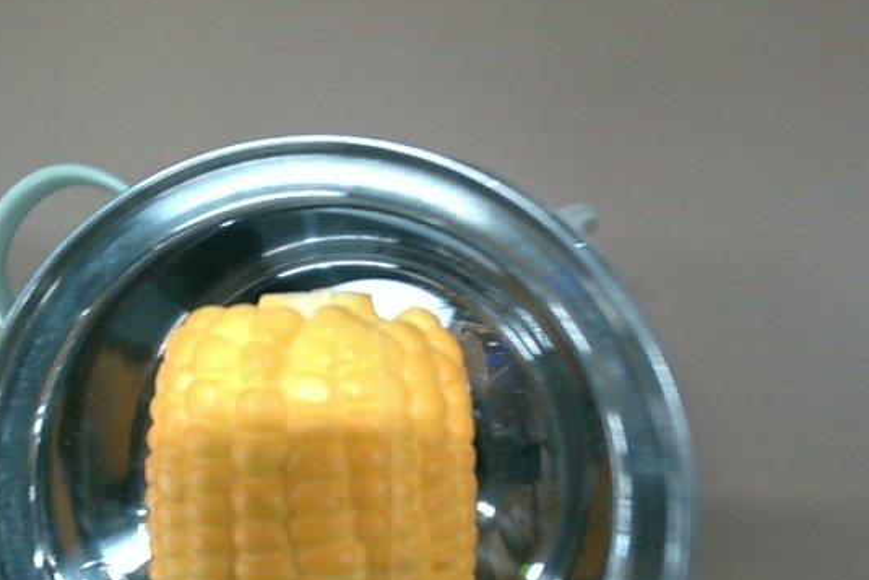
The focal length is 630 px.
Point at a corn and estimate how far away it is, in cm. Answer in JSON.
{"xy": [311, 457], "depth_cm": 8.0}
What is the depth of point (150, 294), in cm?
22.9
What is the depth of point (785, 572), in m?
0.31
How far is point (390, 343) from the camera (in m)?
0.09
